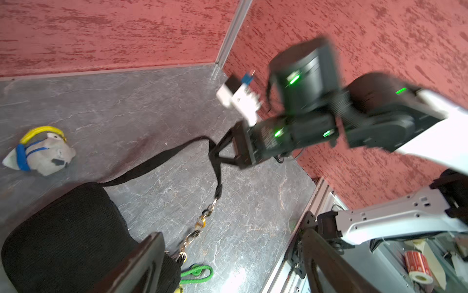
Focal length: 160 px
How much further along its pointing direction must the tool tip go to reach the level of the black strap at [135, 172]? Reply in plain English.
The approach depth from the fingertips to the black strap at [135, 172] is about 26.2 cm.
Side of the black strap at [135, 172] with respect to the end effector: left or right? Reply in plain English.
Measured against the claw, the black strap at [135, 172] lies left.
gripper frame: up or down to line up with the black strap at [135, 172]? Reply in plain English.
In the gripper's own frame, the vertical direction toward the black strap at [135, 172] is down.
